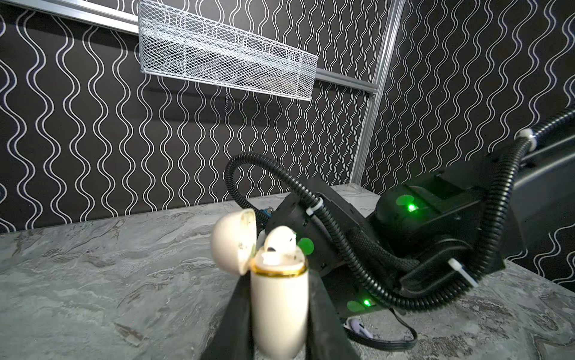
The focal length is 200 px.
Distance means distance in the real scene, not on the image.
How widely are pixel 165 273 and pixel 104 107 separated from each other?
1.177 feet

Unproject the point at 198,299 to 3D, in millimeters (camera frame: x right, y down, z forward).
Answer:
(-132, 192, 315)

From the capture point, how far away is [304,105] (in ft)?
2.37

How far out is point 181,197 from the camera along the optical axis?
0.58 metres

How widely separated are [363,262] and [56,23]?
61.4 cm

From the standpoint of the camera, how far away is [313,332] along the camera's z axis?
61 mm

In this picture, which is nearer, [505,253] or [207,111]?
[505,253]

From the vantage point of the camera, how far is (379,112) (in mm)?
887

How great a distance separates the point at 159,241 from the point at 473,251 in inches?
19.16

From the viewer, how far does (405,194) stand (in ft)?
0.64

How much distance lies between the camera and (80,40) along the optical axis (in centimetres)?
39.1

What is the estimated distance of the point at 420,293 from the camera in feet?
0.48

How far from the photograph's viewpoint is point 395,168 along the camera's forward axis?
0.83 metres

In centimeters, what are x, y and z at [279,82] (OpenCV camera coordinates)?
(-0.8, -19.5, 49.1)

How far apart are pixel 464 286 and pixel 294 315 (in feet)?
0.47

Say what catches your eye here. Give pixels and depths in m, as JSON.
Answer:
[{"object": "lilac earbud", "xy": [358, 329], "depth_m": 0.303}, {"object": "cream charging case", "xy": [278, 308], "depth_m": 0.066}]

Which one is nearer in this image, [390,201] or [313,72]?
[390,201]

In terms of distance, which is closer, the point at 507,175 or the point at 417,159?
the point at 507,175
